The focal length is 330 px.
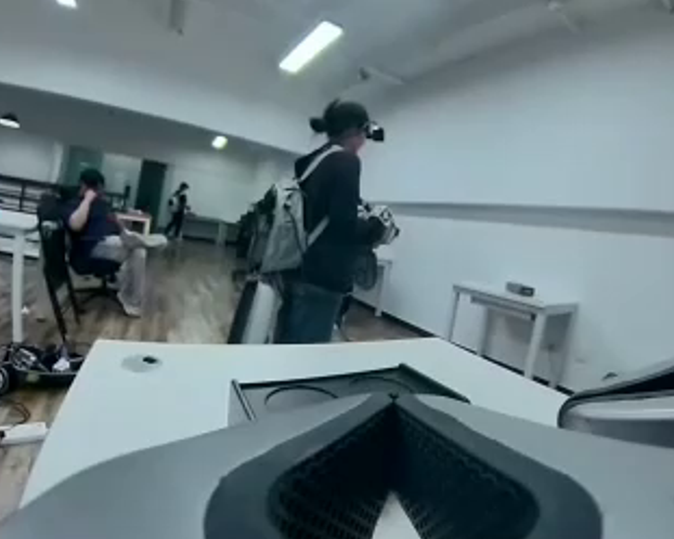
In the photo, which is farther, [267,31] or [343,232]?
[267,31]

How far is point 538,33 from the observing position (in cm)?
215.1

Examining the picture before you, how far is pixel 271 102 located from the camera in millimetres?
4317

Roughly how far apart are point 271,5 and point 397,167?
2.342 m

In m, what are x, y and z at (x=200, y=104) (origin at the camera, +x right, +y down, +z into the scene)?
(-1.847, -2.109, 3.906)

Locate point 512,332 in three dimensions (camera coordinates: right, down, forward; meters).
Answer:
(1.409, 0.540, 2.421)

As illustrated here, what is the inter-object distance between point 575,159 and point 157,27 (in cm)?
484.1

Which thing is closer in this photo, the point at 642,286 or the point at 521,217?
the point at 642,286

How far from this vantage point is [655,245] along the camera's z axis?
153.5cm

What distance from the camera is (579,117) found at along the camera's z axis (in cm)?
192.5

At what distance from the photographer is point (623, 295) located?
1726mm

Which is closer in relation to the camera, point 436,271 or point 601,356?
point 601,356

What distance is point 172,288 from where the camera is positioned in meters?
3.595

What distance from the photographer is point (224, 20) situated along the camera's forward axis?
128.60 inches

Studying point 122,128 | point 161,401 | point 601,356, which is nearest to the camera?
point 161,401

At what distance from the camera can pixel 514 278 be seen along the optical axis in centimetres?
247.1

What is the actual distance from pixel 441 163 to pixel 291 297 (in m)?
2.574

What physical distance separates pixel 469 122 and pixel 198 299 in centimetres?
335.1

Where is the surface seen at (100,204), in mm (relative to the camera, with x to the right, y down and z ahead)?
(-2014, -503, 2500)

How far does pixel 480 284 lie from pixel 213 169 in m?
4.522

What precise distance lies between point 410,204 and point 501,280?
4.642 ft

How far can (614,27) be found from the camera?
1569 millimetres

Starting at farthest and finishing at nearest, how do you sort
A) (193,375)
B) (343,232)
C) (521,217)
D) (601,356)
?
1. (521,217)
2. (601,356)
3. (343,232)
4. (193,375)
